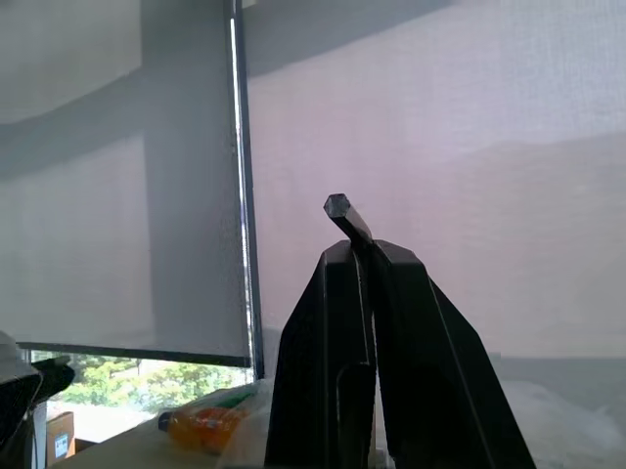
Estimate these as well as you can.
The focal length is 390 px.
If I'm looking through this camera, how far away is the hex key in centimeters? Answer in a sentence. The range from the camera to the hex key is 8.1 cm.
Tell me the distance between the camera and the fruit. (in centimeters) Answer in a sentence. The camera can't see the fruit from here.
